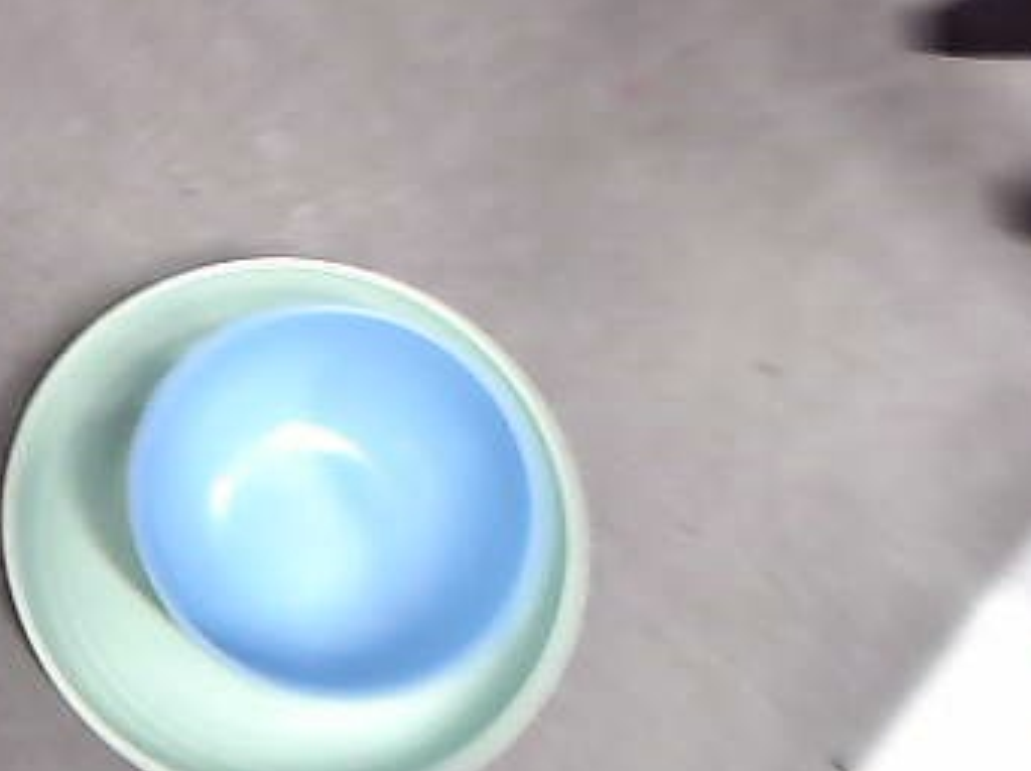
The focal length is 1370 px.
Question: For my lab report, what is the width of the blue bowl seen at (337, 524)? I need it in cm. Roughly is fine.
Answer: 13 cm

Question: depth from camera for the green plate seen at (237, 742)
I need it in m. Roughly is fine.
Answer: 0.46 m

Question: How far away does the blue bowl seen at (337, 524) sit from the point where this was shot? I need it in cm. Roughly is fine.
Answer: 50 cm

